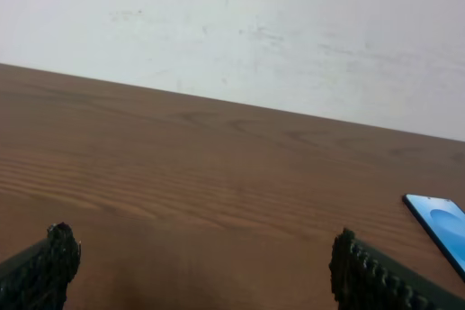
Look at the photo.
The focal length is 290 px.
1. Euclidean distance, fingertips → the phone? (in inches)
16.4 inches
